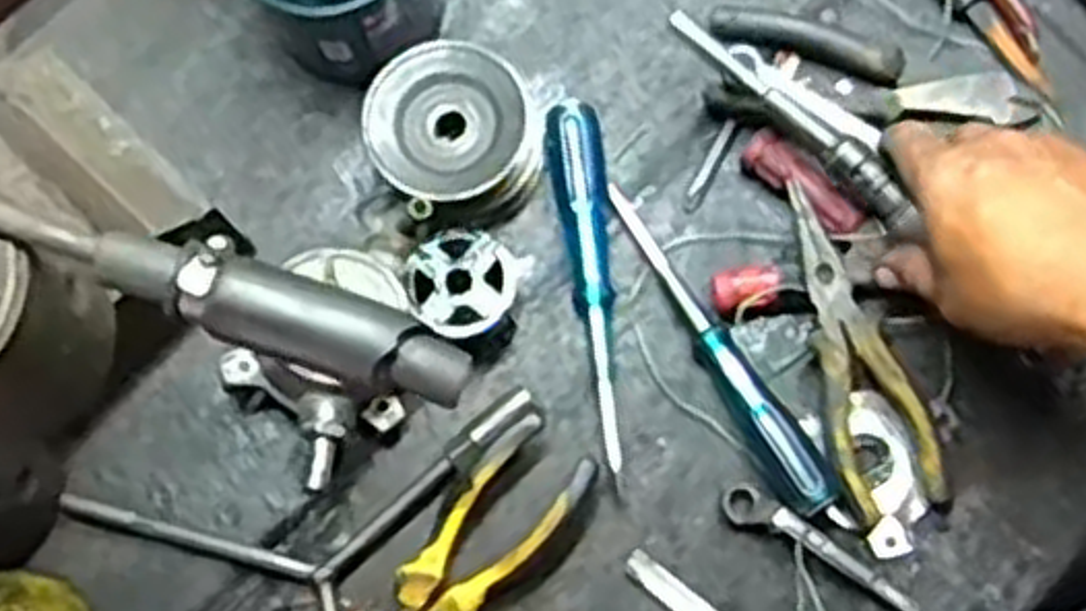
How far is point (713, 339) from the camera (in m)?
0.668
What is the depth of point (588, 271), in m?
0.668
